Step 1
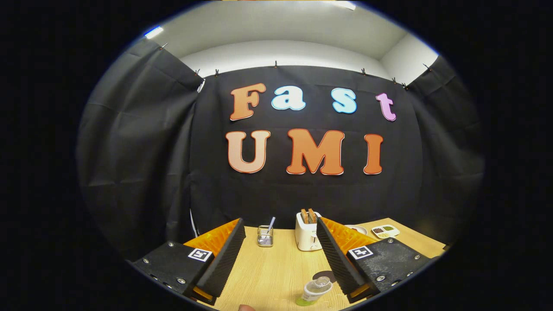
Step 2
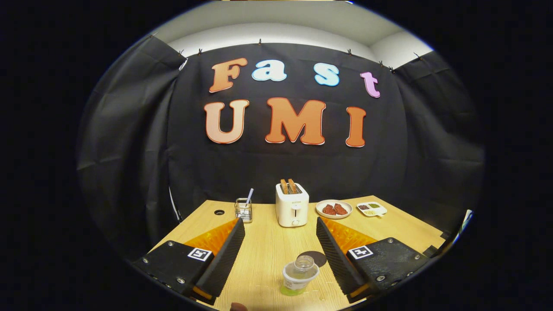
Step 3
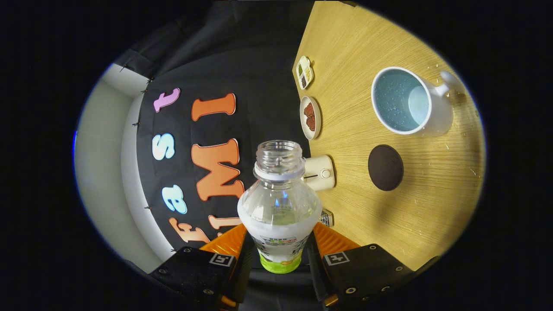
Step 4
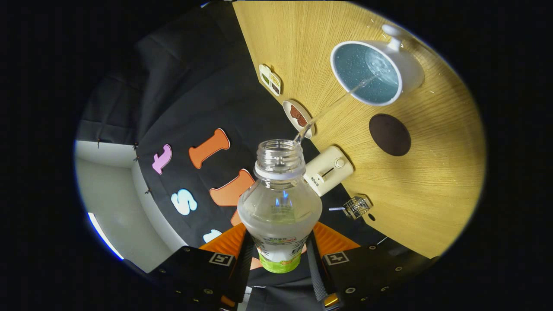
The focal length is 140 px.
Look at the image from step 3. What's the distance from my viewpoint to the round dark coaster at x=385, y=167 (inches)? 8.8
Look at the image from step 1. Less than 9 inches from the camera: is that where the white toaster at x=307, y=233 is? nope
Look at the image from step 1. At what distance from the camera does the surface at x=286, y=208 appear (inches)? 30.1
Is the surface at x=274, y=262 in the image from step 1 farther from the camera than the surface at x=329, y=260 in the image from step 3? yep
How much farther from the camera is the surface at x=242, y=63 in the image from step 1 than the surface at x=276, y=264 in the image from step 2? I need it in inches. 23.2
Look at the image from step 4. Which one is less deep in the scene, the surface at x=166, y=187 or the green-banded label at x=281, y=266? green-banded label at x=281, y=266
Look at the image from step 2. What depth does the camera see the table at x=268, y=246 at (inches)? 14.7
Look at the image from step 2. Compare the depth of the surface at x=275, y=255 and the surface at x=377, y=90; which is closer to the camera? surface at x=275, y=255
